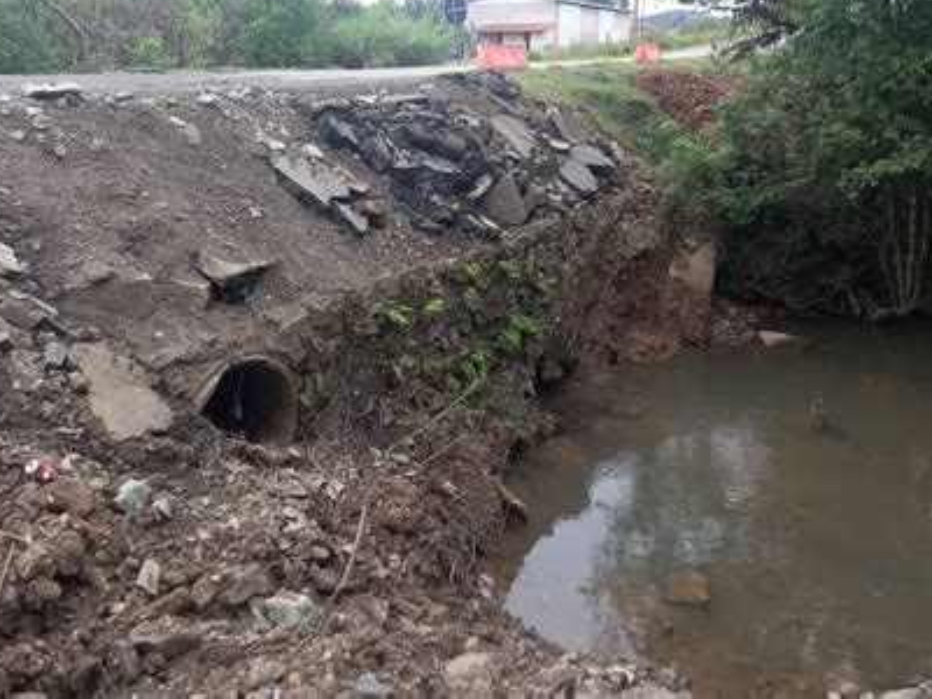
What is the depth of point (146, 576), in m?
5.607
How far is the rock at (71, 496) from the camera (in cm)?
583.2
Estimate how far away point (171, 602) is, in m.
5.492
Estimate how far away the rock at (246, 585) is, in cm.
573.8
